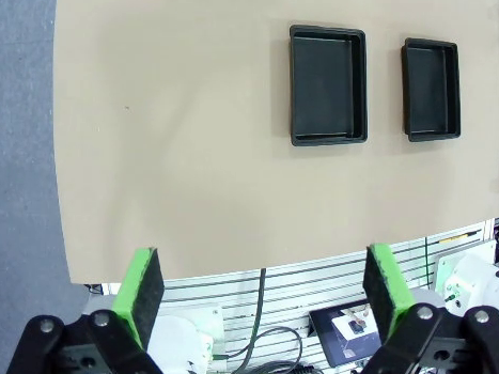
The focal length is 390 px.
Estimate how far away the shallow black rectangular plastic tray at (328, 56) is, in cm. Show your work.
Actual size ≈ 12.9 cm
Edges: (291, 86), (366, 85)
Size in the image = √((366 − 291)² + (86 − 85)²) = 75 px
Depth = focal length × actual size ÷ size in the image = 390 × 12.9 ÷ 75 = 67.1 cm
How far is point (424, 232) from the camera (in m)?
0.731
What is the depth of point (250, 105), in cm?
60.0
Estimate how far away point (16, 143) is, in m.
1.252
